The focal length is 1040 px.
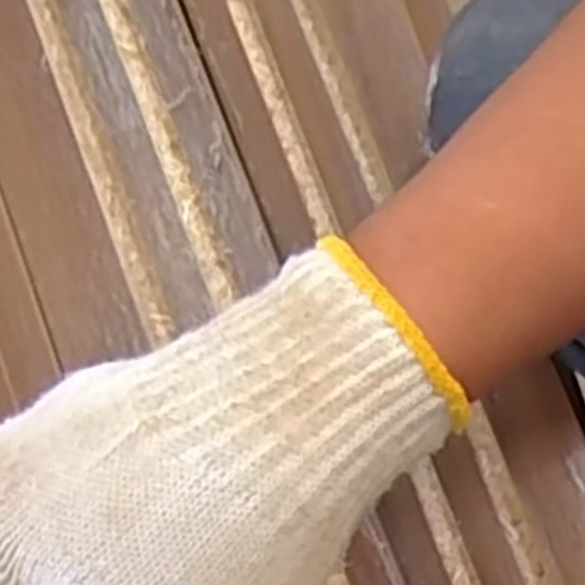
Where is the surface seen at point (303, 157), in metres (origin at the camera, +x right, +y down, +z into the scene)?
(0.006, -0.057, 0.461)

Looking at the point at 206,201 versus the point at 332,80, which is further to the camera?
the point at 332,80

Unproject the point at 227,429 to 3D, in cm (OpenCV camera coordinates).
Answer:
(-1.3, 2.7, 20.9)

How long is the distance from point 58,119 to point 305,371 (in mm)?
263

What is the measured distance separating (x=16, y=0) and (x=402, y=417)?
31.5cm

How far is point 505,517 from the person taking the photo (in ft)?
1.339

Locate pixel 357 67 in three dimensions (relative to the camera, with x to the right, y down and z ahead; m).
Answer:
(0.030, -0.097, 0.471)

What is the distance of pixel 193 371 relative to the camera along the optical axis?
0.218 m

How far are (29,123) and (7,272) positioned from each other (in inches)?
2.48

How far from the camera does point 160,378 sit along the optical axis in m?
0.220

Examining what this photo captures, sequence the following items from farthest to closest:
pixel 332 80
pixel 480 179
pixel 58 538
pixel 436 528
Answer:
pixel 332 80 > pixel 436 528 > pixel 480 179 > pixel 58 538

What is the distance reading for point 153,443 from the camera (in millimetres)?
210

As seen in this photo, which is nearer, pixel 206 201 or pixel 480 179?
pixel 480 179

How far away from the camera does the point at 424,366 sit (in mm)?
218

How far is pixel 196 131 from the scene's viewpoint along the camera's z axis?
0.429 metres

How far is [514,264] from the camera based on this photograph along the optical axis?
0.765 ft

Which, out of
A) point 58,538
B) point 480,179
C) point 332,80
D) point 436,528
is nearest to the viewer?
point 58,538

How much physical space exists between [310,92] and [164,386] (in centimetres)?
27.6

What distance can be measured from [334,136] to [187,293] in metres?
0.098

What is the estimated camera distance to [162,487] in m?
0.206

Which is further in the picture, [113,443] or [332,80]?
[332,80]

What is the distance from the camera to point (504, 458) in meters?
0.411
